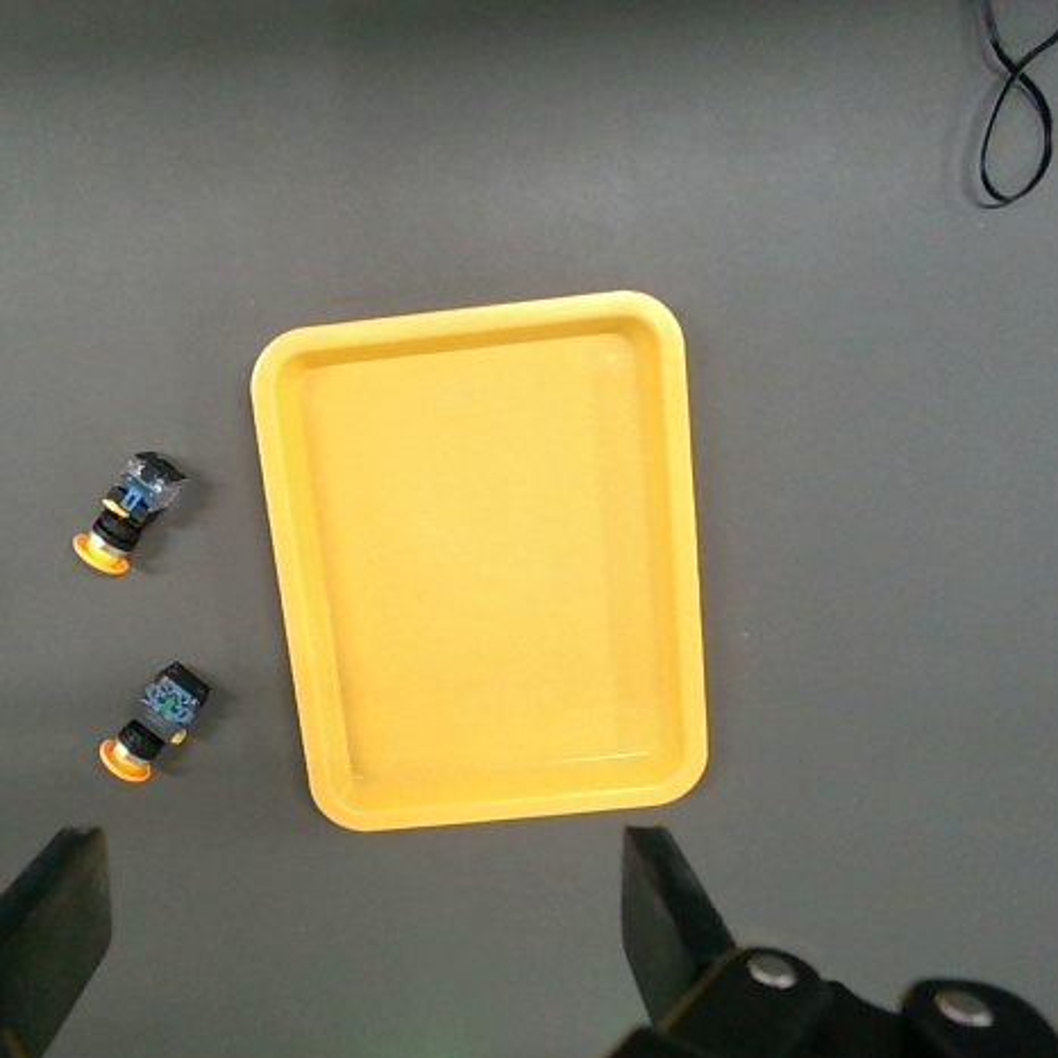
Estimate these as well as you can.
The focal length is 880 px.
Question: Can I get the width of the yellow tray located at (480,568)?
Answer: 26.9 cm

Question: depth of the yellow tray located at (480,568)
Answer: 58.9 cm

